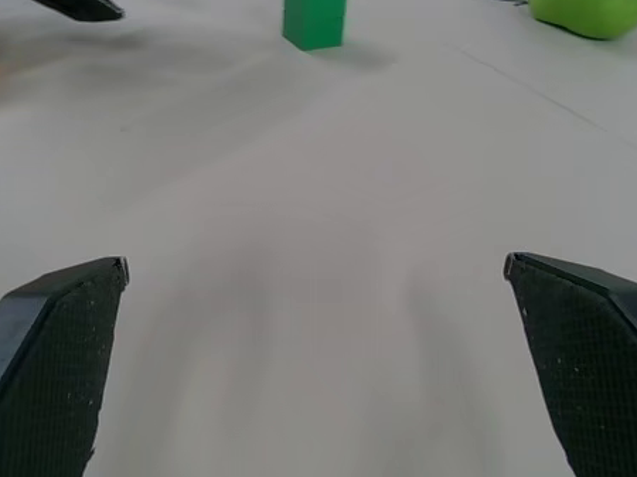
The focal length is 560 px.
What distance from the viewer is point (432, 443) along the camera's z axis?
6.09 inches

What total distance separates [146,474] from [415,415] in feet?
0.249

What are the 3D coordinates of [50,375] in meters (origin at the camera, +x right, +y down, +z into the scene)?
(-0.034, 0.017, 0.069)

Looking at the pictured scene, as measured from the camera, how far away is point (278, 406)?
16.2cm

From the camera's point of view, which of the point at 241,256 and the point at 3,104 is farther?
the point at 3,104

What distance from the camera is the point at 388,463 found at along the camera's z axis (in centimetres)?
15.0

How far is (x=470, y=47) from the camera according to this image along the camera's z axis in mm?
404

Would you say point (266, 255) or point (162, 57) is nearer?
point (266, 255)

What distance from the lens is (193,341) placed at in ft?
0.583

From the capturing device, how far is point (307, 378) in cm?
17.0

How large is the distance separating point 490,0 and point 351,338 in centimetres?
43.4

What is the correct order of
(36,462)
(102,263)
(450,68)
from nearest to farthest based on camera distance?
(36,462)
(102,263)
(450,68)

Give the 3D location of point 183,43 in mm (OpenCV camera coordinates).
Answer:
(-90, -130, 367)

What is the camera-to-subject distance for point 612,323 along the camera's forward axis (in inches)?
2.93

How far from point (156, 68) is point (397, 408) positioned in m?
0.258

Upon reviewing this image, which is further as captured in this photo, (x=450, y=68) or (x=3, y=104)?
(x=450, y=68)

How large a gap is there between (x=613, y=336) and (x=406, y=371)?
10.4cm

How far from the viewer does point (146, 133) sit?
27.7cm

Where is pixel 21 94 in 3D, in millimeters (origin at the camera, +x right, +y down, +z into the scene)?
(-164, -80, 298)

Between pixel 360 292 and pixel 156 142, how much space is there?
5.39 inches

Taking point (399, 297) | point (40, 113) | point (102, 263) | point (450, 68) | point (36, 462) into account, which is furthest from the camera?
point (450, 68)

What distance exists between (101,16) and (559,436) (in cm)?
32.7

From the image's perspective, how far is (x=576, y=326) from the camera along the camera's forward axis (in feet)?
0.273
